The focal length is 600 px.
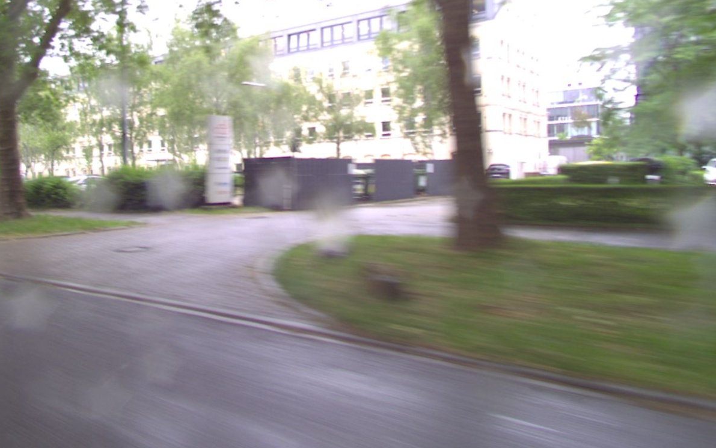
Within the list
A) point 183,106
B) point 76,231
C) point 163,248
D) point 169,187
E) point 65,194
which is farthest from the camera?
point 183,106

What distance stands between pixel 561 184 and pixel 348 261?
6.81 meters

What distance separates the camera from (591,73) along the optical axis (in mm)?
38710

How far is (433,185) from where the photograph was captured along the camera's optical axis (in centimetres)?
3094

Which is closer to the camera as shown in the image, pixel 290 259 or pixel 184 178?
pixel 290 259

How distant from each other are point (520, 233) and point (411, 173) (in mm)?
19350

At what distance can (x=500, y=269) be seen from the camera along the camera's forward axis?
7.87m

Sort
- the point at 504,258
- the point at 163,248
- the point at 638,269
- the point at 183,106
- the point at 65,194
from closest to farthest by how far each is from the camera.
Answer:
the point at 638,269
the point at 504,258
the point at 163,248
the point at 65,194
the point at 183,106

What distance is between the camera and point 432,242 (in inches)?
380

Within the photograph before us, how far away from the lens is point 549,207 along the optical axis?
13807mm

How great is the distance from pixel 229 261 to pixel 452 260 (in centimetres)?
364

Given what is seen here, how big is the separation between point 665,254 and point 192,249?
25.1ft

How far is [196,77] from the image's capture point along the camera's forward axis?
3639 centimetres

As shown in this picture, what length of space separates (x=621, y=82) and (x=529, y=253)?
35.5 m

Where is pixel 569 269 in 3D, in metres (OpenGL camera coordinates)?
(2.57, -0.52, -7.93)

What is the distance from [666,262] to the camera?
8.04 meters

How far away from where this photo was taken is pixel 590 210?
13.4 meters

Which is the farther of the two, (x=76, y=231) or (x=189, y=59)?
(x=189, y=59)

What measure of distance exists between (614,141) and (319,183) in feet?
88.8

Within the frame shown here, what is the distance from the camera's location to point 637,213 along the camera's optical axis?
42.2ft

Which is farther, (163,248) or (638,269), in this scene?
(163,248)

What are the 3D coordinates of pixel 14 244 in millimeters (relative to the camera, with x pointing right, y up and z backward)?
(-7965, -492, -13088)

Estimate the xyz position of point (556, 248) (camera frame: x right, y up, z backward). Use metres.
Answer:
(2.73, -0.31, -8.89)
